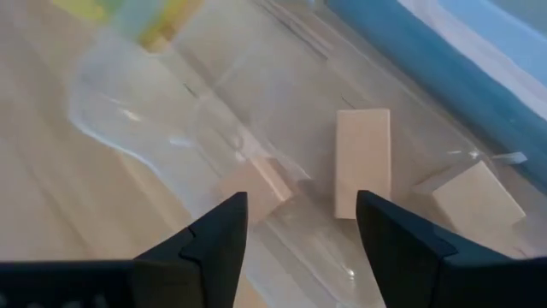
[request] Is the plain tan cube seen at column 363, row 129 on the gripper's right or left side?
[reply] Right
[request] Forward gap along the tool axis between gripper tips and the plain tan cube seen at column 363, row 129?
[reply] 5.4 cm
